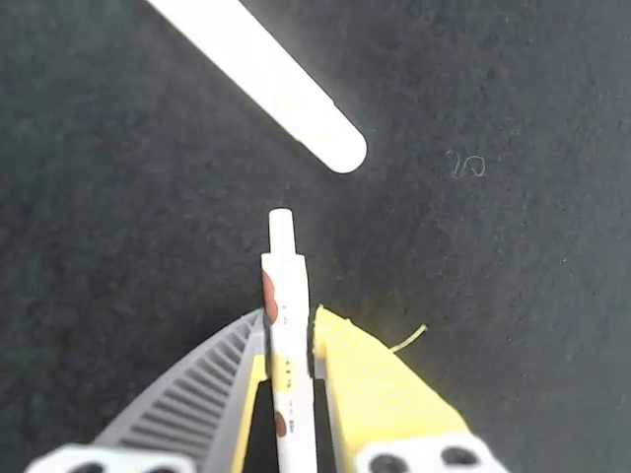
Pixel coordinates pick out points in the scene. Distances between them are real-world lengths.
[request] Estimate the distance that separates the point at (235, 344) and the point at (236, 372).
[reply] Somewhere around 14 mm.
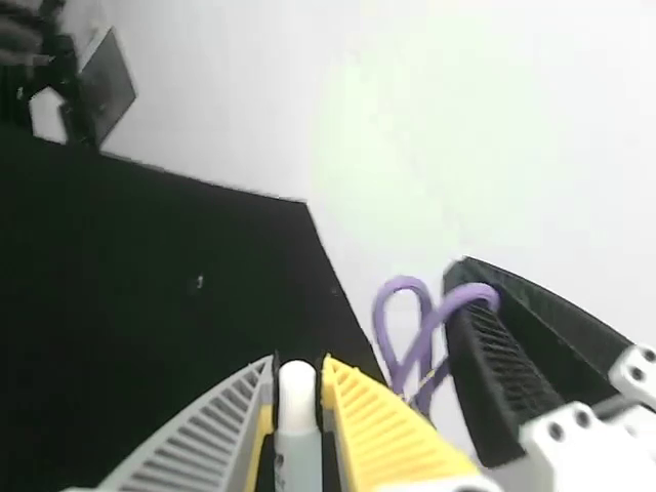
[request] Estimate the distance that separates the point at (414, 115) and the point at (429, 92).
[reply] Somewhere around 39 mm.
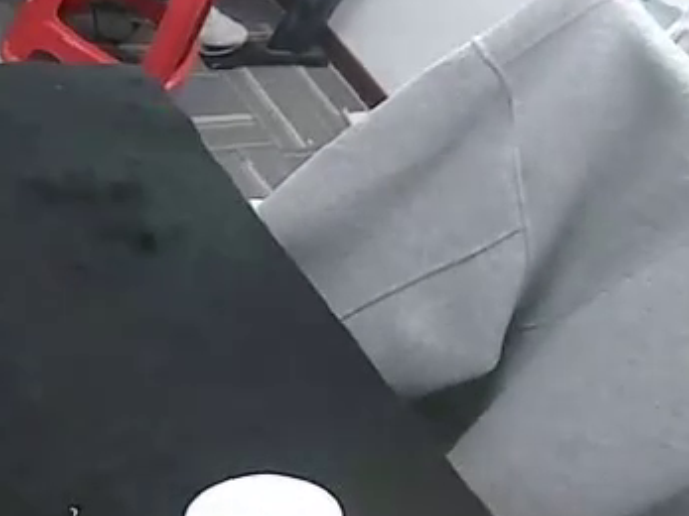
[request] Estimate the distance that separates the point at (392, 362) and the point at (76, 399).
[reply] Somewhere around 350 mm.
